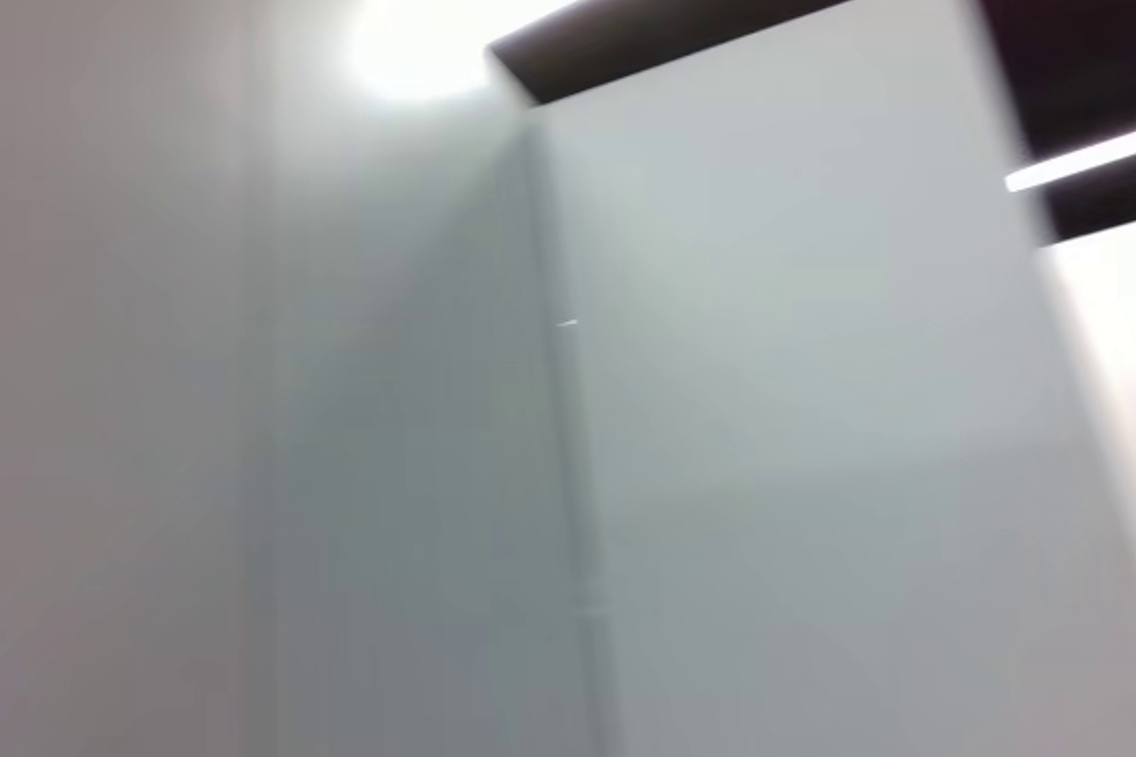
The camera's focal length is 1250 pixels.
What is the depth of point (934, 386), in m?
0.94
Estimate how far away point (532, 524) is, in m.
1.02
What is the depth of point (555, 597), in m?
1.02
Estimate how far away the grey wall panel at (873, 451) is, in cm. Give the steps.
Real size: about 39.2 cm
Endpoints: (579, 488), (1090, 424)
Apparent size = sqrt((1090 - 579)^2 + (488 - 424)^2) = 515 px
Depth = focal length * real size / apparent size = 1250 * 39.2 / 515 = 95.1 cm
